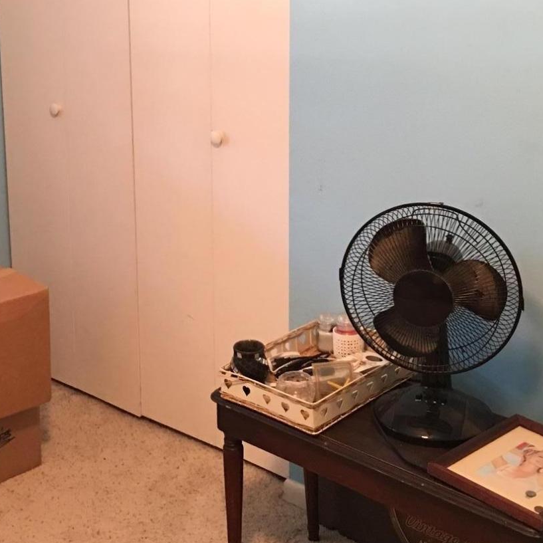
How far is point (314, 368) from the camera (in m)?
2.466
